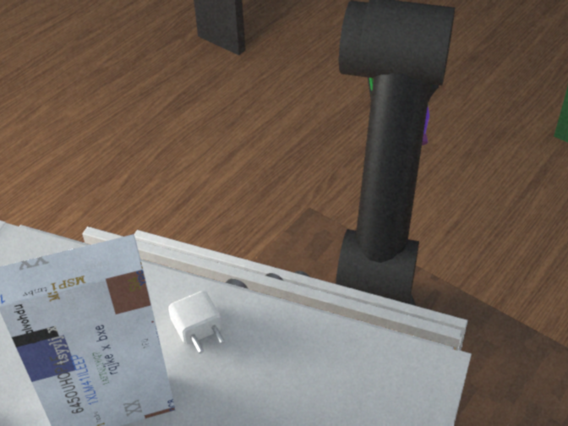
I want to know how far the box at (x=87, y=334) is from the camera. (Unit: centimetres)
56.4 cm
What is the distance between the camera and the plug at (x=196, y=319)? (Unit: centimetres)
69.5 cm
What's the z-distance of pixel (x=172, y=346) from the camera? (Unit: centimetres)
70.4 cm
